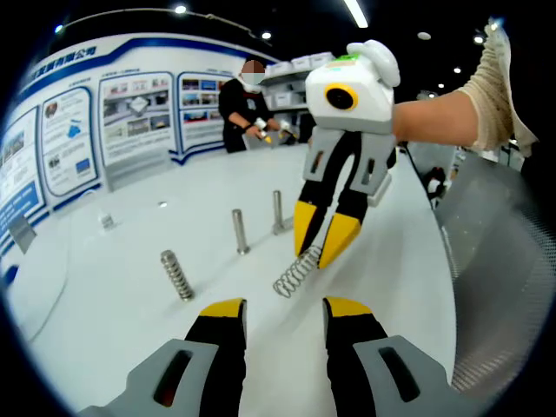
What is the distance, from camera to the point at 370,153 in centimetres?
14.0

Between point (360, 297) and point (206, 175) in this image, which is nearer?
point (360, 297)

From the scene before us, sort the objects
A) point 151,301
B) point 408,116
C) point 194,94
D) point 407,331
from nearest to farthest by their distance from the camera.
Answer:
point 407,331 < point 151,301 < point 408,116 < point 194,94

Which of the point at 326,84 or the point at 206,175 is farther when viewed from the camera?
the point at 206,175

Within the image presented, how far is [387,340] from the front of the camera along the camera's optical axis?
0.050 m

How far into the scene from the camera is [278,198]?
26.1 centimetres

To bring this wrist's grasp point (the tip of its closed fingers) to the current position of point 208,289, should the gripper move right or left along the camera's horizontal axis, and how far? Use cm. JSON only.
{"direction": "left", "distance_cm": 8.1}

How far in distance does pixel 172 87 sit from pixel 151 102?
0.323 m

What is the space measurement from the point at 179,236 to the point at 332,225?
245mm

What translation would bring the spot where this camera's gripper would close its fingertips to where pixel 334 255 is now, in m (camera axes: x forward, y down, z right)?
(0.024, -0.024, 0.038)

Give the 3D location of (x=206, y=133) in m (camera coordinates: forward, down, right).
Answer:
(2.154, -1.059, -1.000)

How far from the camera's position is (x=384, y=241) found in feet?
0.766

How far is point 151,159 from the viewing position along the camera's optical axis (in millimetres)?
829

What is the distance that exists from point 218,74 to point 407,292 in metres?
2.919

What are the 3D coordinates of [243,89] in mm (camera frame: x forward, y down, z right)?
(1219, -984, -302)

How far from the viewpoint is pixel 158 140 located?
1642 mm

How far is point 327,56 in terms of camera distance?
1783 mm

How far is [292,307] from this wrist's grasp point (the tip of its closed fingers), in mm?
48

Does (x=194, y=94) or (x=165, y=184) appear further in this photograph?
(x=194, y=94)

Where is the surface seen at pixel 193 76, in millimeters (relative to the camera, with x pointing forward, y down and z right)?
(1675, -1749, -1125)

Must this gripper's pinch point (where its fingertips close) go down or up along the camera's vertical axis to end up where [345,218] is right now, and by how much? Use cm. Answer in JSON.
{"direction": "up", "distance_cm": 5.4}

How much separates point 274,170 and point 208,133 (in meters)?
2.034

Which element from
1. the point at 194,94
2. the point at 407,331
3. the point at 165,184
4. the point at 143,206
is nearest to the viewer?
the point at 407,331

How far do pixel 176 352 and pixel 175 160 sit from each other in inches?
92.08

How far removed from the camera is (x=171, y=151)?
182.9 cm

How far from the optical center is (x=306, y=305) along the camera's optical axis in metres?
0.154

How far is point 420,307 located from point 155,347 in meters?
0.250
